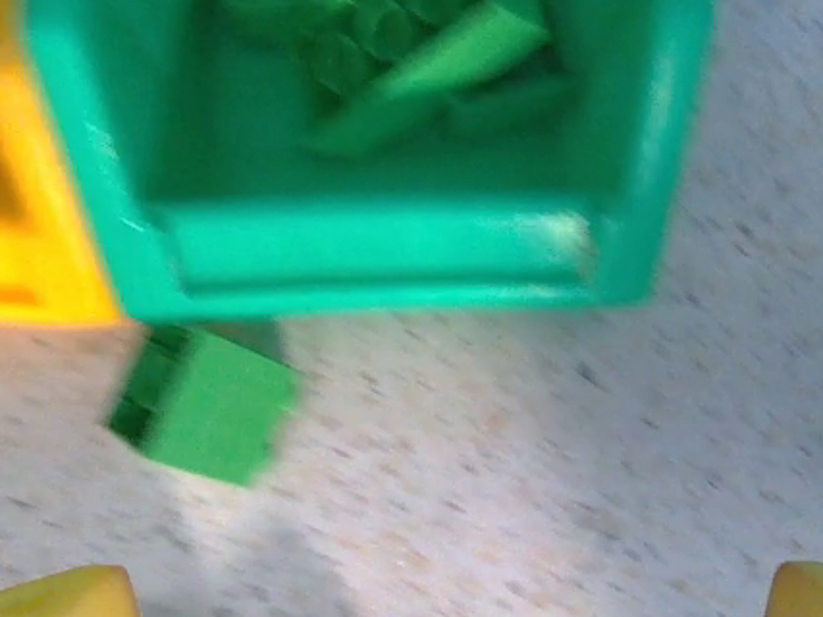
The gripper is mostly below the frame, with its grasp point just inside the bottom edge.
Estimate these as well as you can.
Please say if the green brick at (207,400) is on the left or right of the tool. left
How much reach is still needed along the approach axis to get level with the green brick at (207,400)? 78 mm
